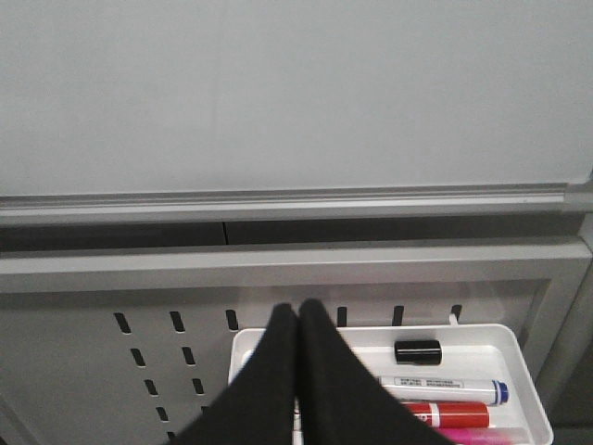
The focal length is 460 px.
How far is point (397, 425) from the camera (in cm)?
6.4
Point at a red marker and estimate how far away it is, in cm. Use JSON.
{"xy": [454, 413], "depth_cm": 31.8}
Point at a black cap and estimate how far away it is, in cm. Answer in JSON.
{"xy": [417, 350], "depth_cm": 35.3}
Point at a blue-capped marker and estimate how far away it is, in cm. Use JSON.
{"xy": [445, 390], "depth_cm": 32.8}
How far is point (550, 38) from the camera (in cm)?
24.7
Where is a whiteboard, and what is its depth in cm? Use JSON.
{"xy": [296, 93], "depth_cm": 26.8}
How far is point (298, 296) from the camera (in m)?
0.343
